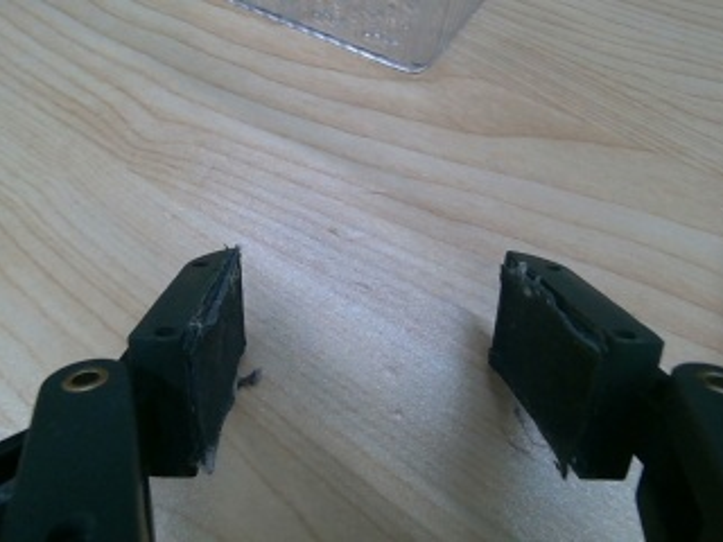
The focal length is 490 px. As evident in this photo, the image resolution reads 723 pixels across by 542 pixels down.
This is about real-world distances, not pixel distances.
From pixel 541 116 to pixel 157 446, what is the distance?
0.133m

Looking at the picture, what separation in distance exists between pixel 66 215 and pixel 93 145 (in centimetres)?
2.4

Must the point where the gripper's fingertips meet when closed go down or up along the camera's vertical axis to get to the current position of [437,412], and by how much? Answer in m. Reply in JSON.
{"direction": "down", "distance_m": 0.023}

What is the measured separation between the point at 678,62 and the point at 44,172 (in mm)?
194

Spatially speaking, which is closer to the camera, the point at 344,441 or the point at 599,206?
the point at 344,441

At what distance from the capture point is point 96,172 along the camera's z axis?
0.127 meters

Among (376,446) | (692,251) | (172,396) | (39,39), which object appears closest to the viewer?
(172,396)

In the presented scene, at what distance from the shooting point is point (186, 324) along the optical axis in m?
0.066

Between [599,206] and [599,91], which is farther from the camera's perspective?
[599,91]

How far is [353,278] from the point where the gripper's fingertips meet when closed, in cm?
0.7

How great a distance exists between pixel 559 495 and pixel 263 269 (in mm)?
78

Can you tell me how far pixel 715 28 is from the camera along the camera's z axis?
0.172 meters

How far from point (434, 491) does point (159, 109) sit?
0.407ft

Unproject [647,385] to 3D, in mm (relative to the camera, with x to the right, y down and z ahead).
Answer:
(38, 15, 68)

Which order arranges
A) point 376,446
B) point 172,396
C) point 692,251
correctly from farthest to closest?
point 692,251 → point 376,446 → point 172,396

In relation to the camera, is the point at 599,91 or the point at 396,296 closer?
the point at 396,296

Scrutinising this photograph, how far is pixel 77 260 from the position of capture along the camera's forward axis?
114 mm

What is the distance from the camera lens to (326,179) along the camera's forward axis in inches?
5.12

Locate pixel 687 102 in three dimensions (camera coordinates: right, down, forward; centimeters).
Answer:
(9.8, -5.1, 15.2)

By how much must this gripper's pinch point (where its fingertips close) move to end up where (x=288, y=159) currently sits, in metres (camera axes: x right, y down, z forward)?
(-0.022, -0.037, 0.020)

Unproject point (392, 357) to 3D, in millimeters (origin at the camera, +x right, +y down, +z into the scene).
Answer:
(6, 19, 107)

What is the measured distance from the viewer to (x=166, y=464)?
0.068 meters

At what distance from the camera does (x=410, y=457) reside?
9.8cm

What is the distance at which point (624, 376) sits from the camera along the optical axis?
67mm

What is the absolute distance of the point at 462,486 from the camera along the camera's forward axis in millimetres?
96

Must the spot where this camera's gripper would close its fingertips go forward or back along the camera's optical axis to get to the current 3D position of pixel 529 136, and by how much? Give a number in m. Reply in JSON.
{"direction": "forward", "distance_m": 0.029}

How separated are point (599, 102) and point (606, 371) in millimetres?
112
